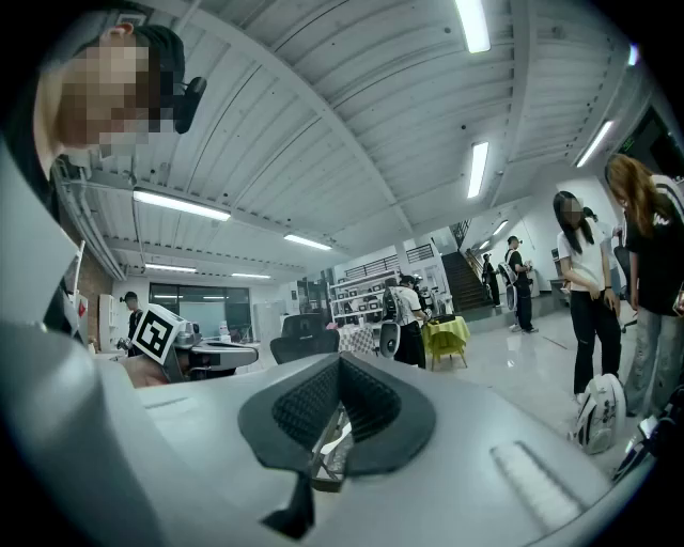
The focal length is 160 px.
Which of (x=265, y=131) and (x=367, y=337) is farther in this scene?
(x=367, y=337)

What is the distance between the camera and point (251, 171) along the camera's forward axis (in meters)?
1.623

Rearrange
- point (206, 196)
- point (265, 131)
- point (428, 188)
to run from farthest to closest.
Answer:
point (428, 188) → point (206, 196) → point (265, 131)

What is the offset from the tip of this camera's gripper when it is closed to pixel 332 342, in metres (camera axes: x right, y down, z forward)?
(-0.062, 0.467, 1.084)

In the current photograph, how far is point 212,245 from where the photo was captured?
2.974 metres

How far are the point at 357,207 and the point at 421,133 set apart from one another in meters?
1.603

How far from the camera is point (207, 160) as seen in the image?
4.157 feet

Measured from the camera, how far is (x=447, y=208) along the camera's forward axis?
314.2 cm

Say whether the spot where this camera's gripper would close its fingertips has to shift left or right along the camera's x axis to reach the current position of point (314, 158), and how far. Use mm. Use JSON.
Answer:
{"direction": "left", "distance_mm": 316}

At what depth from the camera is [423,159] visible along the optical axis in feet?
5.935

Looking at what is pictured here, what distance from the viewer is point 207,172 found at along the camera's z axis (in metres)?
1.407

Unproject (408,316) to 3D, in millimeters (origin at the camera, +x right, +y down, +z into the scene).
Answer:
(834, 521, 1897)

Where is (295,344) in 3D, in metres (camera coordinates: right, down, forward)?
(-0.330, 0.496, 1.076)

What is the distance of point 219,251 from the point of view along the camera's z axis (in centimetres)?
334.1

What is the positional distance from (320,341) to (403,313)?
120.5 centimetres

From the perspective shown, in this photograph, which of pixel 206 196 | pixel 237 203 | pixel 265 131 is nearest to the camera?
pixel 265 131

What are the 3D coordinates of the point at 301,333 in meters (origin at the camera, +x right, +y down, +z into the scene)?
(-0.285, 0.421, 1.098)

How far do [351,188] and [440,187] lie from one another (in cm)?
156.1

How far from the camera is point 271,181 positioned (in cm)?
185.9

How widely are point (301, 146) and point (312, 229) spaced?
1875 millimetres

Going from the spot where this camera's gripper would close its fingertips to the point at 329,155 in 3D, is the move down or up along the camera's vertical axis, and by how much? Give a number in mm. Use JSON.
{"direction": "up", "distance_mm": 1474}

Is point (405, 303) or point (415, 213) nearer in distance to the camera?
point (405, 303)

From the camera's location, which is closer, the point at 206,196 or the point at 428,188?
the point at 206,196

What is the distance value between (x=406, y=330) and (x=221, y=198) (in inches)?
122.15

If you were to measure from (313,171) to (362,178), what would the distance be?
720 mm

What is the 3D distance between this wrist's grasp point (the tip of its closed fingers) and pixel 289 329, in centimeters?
112.9

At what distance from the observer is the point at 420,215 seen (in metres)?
3.343
